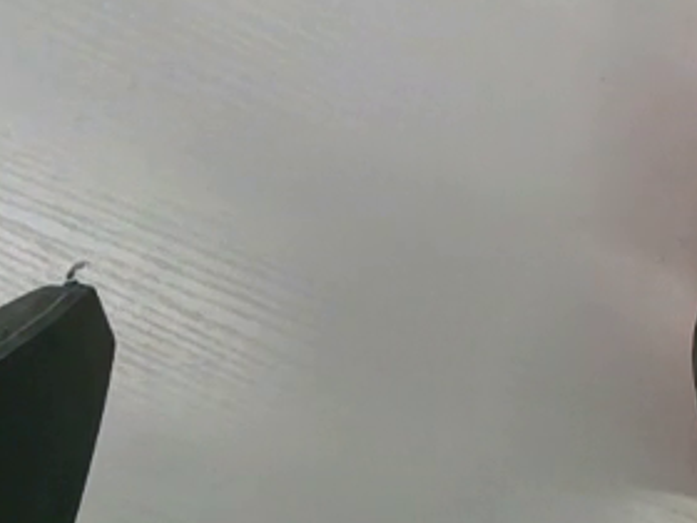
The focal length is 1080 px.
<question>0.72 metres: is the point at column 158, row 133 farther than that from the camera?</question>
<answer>no</answer>
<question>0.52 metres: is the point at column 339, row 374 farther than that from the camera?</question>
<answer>no</answer>
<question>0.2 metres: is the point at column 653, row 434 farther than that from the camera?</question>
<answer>yes</answer>
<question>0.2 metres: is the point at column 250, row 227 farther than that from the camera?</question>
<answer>yes</answer>
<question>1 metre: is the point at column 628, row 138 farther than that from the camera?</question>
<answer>no</answer>
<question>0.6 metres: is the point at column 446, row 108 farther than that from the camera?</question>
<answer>no</answer>
